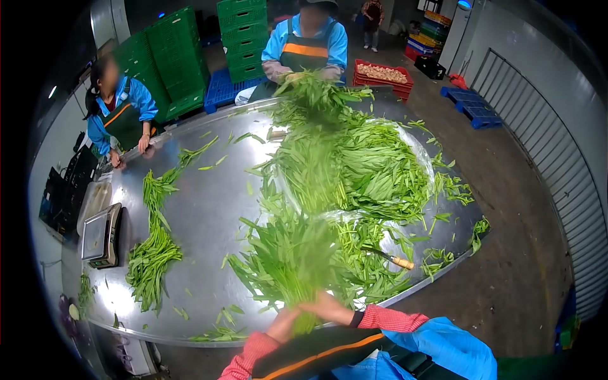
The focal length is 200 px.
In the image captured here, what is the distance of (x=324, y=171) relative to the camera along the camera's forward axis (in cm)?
65.6

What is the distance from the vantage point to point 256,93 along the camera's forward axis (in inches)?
37.62

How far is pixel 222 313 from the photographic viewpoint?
1.581 ft

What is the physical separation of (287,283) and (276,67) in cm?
96.2

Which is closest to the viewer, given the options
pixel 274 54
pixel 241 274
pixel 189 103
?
pixel 241 274

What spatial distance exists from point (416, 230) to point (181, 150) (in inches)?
46.39

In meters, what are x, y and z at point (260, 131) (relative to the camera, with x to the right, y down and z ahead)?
(-0.314, -0.280, 0.881)

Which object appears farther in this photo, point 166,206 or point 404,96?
point 404,96

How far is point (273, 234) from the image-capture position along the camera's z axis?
613 millimetres

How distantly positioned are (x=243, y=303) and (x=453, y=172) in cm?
107.4

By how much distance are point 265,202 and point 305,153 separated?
0.24 meters

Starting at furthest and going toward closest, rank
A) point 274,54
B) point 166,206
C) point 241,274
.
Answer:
point 274,54 → point 166,206 → point 241,274

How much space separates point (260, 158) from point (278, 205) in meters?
0.25

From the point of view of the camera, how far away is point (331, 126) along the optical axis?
776mm

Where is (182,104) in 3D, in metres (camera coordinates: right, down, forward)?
(-1.901, -1.117, 1.883)

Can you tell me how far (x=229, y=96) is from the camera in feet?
6.76

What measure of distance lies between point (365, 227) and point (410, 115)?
0.76 m

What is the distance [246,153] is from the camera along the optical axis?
0.82 metres

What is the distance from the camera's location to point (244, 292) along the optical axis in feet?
1.74

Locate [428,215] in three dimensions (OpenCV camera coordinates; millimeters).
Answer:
(409, 108, 695)

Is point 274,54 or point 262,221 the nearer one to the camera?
point 262,221

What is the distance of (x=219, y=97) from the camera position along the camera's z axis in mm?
2024

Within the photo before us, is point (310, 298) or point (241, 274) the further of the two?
point (241, 274)
